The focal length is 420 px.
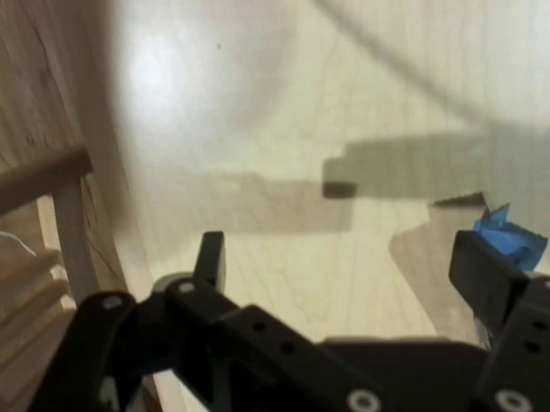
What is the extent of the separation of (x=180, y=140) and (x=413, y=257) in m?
0.142

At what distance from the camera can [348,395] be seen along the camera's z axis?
71mm

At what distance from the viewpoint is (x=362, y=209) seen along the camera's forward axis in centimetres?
22.5

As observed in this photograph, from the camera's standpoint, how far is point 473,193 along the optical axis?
0.214 m

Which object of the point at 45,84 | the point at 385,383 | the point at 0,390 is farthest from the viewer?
the point at 45,84

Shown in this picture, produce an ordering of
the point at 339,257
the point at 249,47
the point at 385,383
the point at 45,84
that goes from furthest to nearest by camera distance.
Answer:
the point at 45,84 → the point at 339,257 → the point at 249,47 → the point at 385,383

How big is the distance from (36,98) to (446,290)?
1.140 metres

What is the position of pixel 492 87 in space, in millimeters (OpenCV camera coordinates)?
(99, -54, 194)

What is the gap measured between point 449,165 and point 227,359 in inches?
6.36

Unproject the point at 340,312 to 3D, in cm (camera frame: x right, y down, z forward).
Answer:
(3.8, 6.4, 25.1)

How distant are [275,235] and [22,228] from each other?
1199mm

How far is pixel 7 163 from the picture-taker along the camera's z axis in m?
1.156

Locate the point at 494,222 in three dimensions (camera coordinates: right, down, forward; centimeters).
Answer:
(10.8, 0.8, 21.1)

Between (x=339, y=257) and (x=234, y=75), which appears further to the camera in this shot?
(x=339, y=257)

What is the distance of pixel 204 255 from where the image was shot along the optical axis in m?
0.135

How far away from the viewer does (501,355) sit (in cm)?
8.3

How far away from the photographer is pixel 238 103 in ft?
0.698

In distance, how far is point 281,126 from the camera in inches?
8.42

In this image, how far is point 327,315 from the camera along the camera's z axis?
25.3 centimetres

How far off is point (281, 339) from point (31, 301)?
0.536m

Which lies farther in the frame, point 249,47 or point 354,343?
point 249,47

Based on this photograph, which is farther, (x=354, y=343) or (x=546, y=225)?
(x=546, y=225)

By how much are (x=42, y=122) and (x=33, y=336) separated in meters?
0.744
